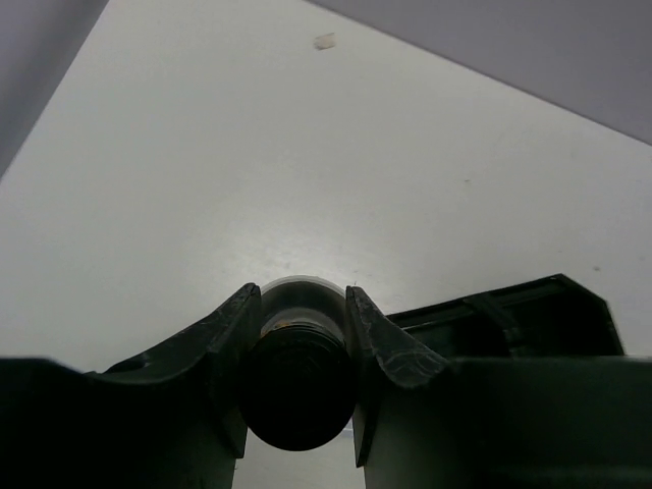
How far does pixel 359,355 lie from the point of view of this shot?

0.103 m

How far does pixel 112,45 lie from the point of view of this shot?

0.484 m

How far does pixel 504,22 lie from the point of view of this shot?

0.490 m

